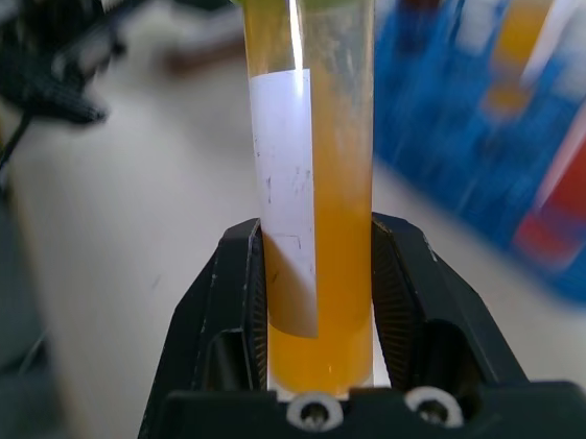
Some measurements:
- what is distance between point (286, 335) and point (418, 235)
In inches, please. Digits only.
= 1.5
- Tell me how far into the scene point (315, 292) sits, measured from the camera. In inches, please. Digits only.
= 3.6
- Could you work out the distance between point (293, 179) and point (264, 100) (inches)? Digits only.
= 0.7
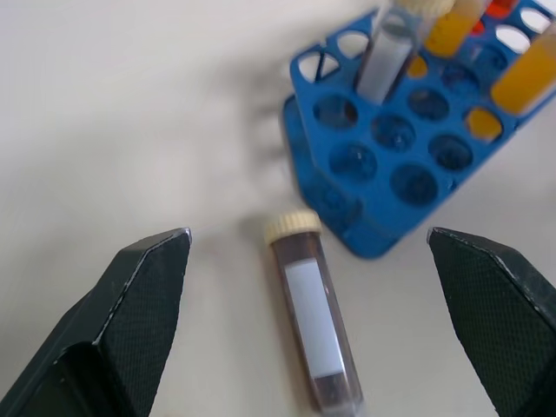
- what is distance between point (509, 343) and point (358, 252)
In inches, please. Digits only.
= 5.3
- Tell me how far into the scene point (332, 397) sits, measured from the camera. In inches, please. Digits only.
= 6.1
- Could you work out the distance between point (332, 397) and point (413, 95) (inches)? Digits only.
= 6.9
